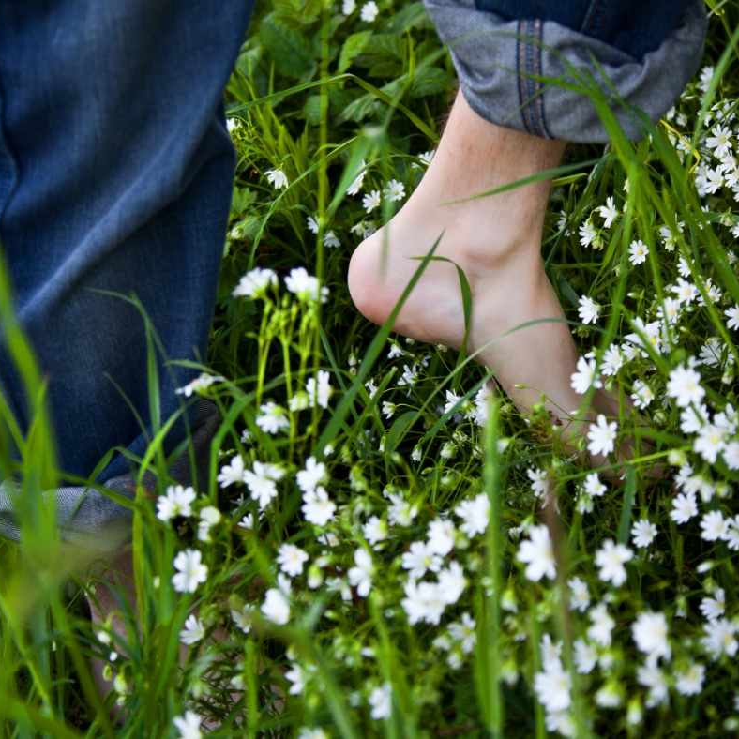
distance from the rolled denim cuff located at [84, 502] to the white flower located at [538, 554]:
354 millimeters
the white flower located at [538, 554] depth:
620 millimeters
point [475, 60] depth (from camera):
751 millimeters
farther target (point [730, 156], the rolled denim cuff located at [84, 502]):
point [730, 156]
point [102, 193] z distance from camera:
748 millimeters
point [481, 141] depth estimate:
803 millimeters
